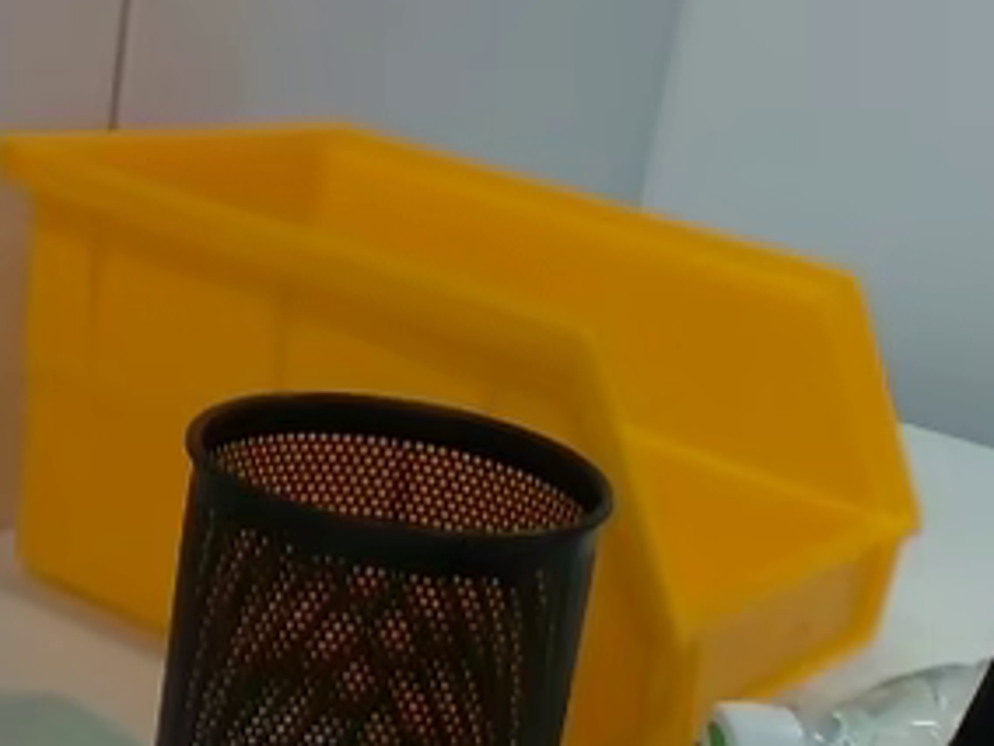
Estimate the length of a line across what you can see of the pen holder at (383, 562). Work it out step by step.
Actual size ≈ 7.5 cm
Opposite edges: (166, 696), (559, 738)
Size in the image = √((559 - 166)² + (738 - 696)²) = 395 px
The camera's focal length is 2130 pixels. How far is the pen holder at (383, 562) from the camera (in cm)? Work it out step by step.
Depth = focal length × actual size / size in the image = 2130 × 7.5 / 395 = 40.4 cm
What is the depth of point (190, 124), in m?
0.64
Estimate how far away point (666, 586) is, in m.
0.47
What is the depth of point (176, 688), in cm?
40.2
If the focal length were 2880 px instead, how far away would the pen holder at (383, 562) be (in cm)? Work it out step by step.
Depth = focal length × actual size / size in the image = 2880 × 7.5 / 395 = 54.7 cm
